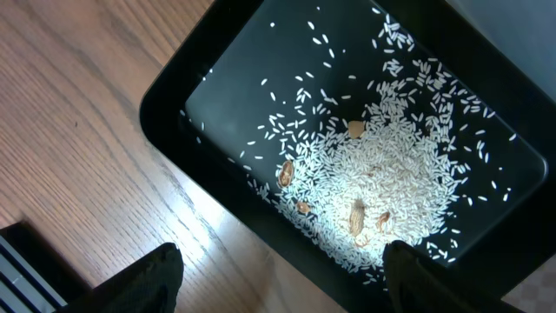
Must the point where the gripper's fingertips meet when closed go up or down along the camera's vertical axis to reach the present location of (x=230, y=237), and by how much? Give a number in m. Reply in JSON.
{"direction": "down", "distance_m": 0.036}

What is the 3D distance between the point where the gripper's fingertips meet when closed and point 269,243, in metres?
0.104

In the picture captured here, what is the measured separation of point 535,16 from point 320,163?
181 millimetres

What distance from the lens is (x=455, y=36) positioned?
0.584ft

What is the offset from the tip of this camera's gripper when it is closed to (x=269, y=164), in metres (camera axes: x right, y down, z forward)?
(-0.007, -0.028, 0.131)

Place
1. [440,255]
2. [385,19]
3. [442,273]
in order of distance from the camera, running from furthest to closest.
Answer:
[440,255] → [385,19] → [442,273]

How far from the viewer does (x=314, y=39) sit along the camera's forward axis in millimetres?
209

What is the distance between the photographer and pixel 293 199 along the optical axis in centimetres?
23.0

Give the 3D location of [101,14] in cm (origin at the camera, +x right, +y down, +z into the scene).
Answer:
(-14.3, -11.4, 22.2)

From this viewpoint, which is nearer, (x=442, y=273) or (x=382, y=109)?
(x=442, y=273)

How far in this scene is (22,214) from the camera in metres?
0.256

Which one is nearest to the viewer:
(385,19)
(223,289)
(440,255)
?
(385,19)

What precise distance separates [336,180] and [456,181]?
0.092m

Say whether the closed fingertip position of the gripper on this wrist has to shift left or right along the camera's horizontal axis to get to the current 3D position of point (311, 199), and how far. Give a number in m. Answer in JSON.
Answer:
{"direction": "right", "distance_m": 0.026}

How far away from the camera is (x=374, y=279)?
235 millimetres

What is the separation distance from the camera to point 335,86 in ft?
0.698

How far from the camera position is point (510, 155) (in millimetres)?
210

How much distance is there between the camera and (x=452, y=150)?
0.699ft

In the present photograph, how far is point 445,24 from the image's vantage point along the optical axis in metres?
0.176

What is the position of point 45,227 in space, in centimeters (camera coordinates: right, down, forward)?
(-21.6, 6.5, 25.7)

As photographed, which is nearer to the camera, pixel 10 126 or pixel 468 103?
pixel 468 103

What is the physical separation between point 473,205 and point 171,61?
0.800 ft

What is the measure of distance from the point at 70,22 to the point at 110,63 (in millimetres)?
45

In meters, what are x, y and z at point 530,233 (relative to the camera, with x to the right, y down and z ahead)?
(0.178, 0.054, 0.198)

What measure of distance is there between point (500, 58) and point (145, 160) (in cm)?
26.4

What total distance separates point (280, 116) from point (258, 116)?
1.7 centimetres

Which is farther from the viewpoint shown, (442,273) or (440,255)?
(440,255)
